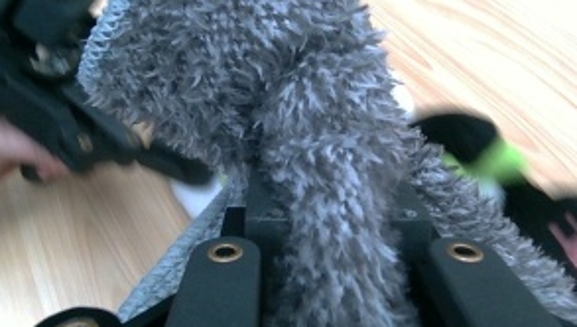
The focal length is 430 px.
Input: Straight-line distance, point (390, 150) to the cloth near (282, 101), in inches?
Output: 0.9 in
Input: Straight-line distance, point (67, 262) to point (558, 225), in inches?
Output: 11.3 in
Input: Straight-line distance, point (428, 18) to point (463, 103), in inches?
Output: 3.8 in
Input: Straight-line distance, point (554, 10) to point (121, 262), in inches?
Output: 15.5 in
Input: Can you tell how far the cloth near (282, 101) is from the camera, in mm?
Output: 88 mm
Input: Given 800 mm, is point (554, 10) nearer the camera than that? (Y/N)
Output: Y
